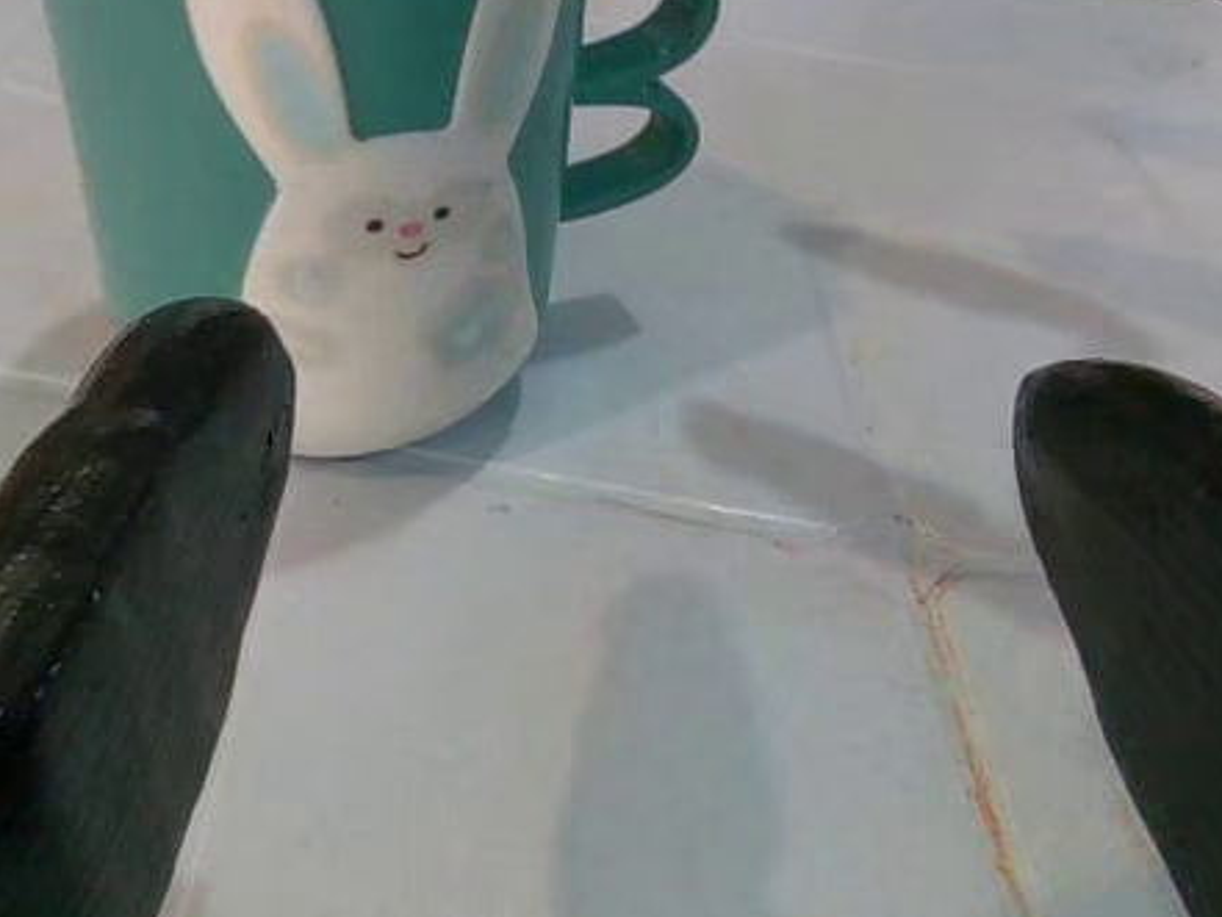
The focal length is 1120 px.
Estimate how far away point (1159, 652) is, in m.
0.078
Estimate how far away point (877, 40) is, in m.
0.380
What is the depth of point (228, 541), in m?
0.082
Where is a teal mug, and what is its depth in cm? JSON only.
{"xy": [314, 4], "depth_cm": 13.7}
